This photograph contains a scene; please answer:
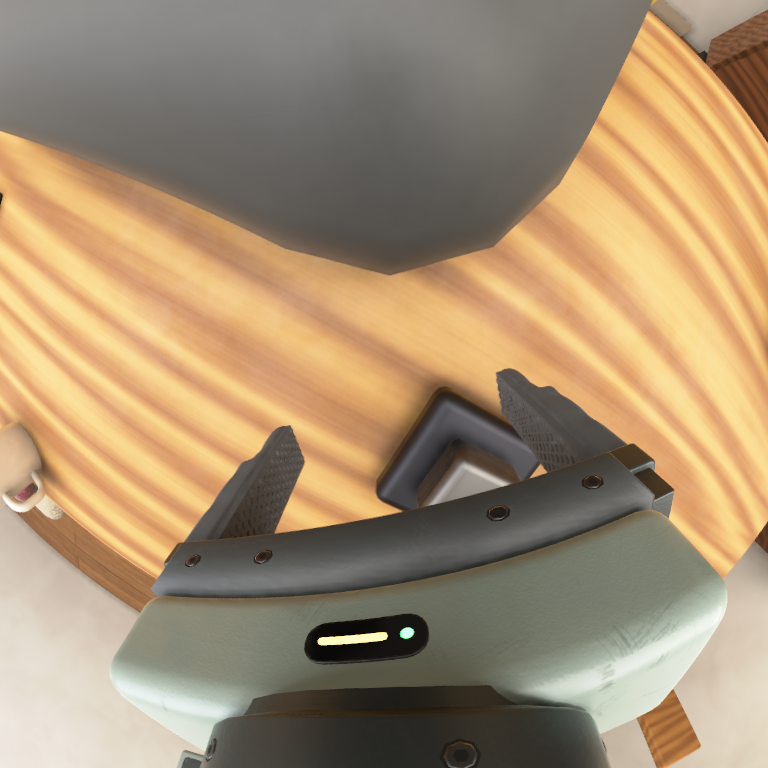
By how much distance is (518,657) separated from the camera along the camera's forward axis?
0.110ft

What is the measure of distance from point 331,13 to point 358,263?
3.3 centimetres

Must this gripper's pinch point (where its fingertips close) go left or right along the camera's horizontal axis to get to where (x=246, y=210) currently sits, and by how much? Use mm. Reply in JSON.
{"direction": "left", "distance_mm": 23}

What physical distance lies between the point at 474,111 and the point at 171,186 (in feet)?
0.136

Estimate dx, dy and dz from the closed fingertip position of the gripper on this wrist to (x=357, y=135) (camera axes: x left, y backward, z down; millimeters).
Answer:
(9, 160, -39)

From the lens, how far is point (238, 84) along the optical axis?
21 millimetres

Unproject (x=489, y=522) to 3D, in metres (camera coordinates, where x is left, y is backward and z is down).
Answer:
(-0.020, -0.062, 0.026)

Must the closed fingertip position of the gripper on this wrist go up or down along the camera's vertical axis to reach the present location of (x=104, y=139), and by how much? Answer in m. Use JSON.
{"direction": "up", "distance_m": 0.050}

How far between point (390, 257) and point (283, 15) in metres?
0.030

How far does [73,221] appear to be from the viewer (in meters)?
0.211

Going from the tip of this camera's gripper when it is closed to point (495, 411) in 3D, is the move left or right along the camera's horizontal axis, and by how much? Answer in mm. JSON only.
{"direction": "right", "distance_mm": 77}

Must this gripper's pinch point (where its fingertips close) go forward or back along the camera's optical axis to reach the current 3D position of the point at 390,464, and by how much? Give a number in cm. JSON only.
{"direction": "forward", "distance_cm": 6.7}

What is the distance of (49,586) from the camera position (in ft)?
3.787

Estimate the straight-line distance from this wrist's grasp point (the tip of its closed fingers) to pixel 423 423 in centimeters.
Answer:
5.5

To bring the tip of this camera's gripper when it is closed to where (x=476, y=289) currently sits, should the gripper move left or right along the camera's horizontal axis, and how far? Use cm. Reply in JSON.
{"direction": "right", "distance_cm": 5.7}

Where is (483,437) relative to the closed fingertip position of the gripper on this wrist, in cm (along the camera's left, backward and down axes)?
(-6.1, -4.8, 1.8)

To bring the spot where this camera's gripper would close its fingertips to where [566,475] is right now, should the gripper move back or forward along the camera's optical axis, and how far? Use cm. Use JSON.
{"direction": "back", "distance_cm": 11.8}

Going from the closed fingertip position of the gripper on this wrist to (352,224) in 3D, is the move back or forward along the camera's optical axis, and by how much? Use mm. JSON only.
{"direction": "back", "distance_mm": 151}

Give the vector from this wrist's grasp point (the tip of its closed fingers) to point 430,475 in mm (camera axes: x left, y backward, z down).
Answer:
(-25, -47, 42)

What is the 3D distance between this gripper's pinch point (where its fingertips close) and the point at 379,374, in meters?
0.071
